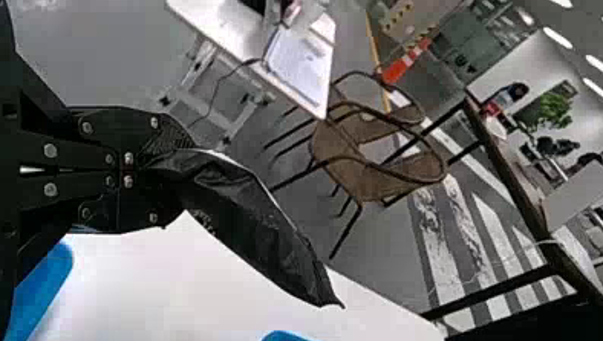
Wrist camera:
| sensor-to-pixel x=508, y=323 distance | 1.62 metres |
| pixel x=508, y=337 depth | 1.57 metres |
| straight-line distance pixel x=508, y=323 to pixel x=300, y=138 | 1.61 metres |
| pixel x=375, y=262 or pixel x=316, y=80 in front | Pixel x=316, y=80 |
